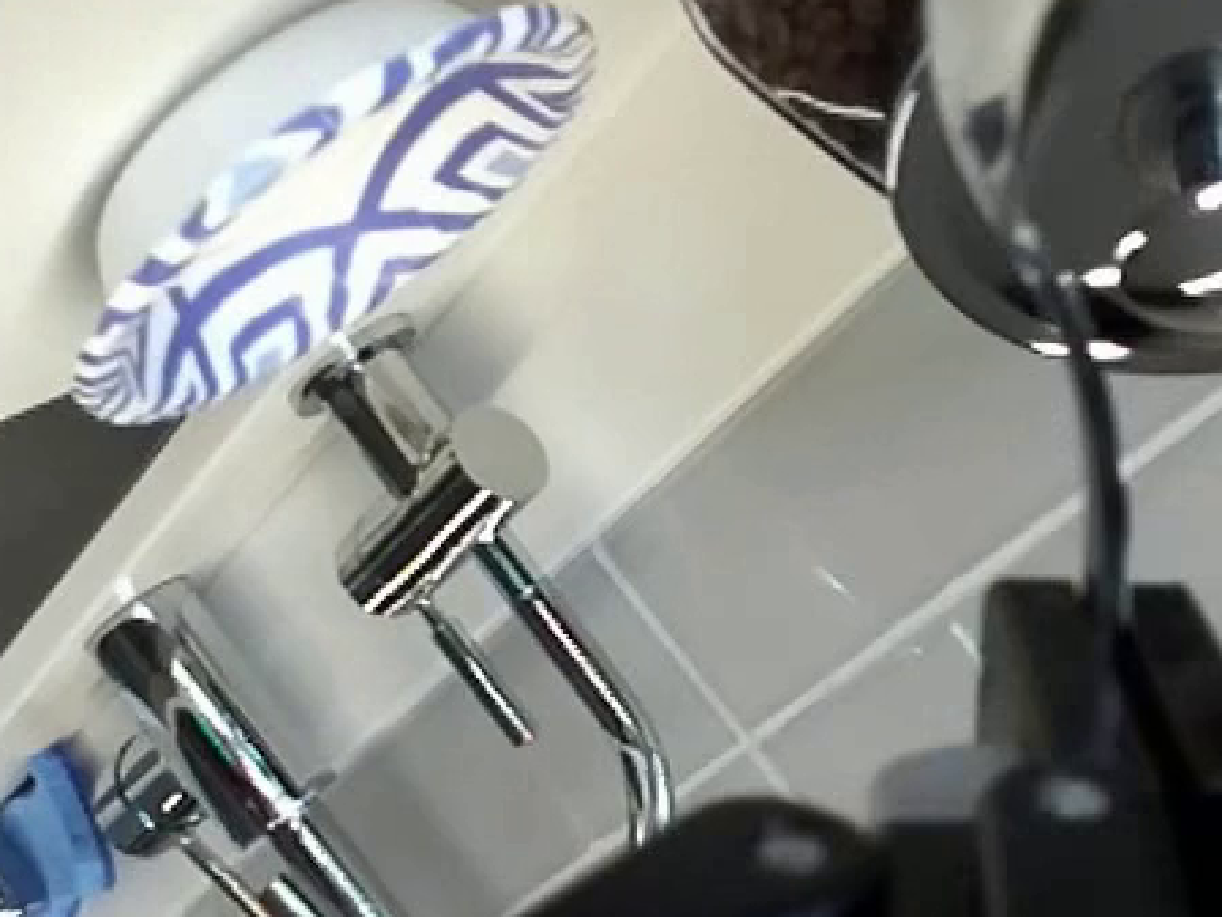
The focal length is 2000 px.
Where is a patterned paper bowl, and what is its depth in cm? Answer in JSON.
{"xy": [393, 164], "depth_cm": 54.0}
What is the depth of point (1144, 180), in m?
0.392
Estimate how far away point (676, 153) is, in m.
0.695
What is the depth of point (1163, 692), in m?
0.144
